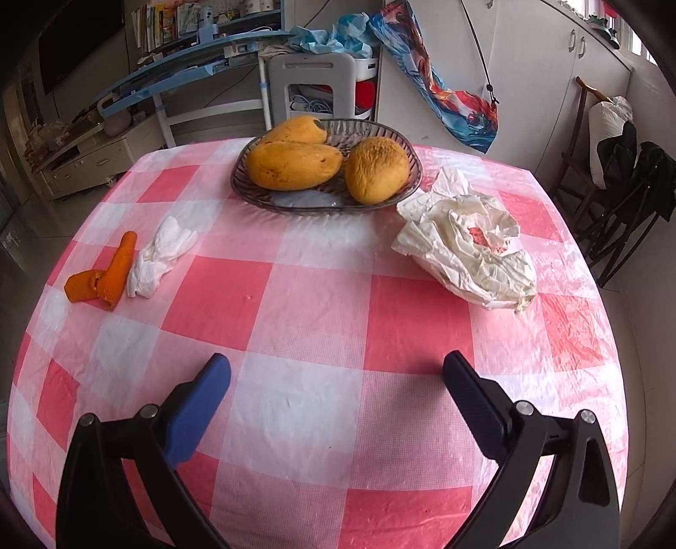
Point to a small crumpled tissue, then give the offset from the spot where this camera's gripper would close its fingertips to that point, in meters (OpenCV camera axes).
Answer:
(163, 256), offset (-0.104, -0.053, -0.001)

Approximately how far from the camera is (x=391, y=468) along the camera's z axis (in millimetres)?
84

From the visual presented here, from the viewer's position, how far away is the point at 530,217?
0.17 meters

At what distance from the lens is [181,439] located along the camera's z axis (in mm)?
60

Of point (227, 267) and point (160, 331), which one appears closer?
point (160, 331)

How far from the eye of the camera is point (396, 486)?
7.9 centimetres

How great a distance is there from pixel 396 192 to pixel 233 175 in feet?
0.38

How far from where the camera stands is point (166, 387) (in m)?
0.10

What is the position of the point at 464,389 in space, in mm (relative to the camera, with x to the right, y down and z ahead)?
(49, 41, 86)

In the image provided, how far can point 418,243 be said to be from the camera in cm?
10.7

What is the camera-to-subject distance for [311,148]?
159 mm

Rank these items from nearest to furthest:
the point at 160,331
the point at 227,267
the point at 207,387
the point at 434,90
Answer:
the point at 207,387, the point at 160,331, the point at 227,267, the point at 434,90

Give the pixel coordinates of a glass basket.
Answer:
(292, 202)

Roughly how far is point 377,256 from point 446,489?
125 millimetres

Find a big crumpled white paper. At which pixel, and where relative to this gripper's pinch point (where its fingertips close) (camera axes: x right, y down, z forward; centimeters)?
(465,248), offset (5.8, -5.3, -1.9)

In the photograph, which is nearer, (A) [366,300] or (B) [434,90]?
(A) [366,300]

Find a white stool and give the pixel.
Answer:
(313, 85)

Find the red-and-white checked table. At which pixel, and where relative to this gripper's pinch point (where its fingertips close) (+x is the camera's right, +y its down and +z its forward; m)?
[321, 296], offset (-0.009, -0.030, 0.002)

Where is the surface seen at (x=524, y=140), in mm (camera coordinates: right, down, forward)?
(785, -602, 756)

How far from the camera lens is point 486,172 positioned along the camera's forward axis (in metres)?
0.21

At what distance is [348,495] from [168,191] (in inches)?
10.02

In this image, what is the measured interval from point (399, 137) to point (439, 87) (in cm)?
76.5
